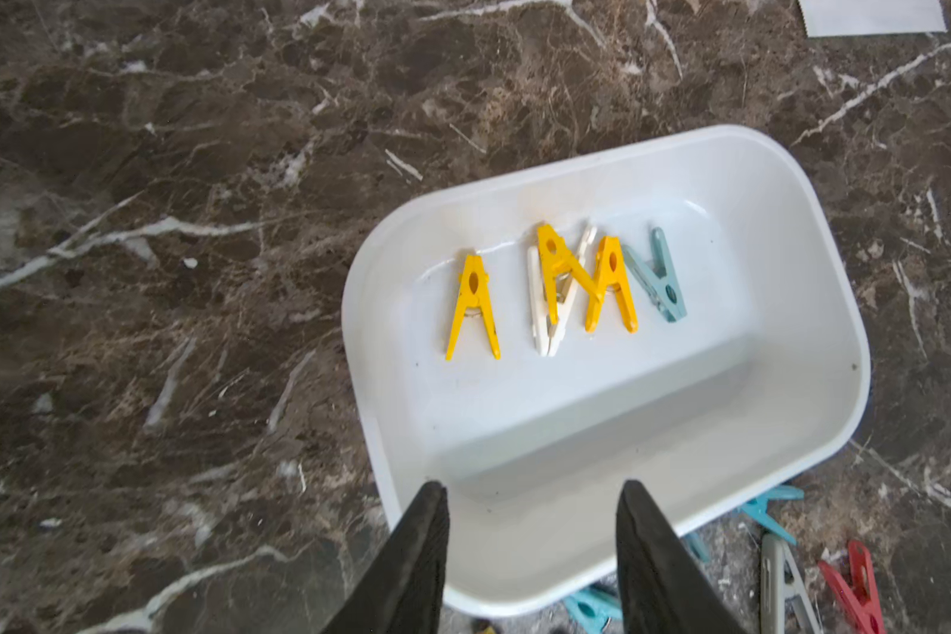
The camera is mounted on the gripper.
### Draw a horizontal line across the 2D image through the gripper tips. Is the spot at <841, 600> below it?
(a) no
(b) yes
b

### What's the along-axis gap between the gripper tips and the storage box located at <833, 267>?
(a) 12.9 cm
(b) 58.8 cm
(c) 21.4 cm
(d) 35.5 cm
a

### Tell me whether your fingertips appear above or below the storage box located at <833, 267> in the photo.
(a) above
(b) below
b

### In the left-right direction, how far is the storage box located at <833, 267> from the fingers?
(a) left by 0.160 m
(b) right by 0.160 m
b

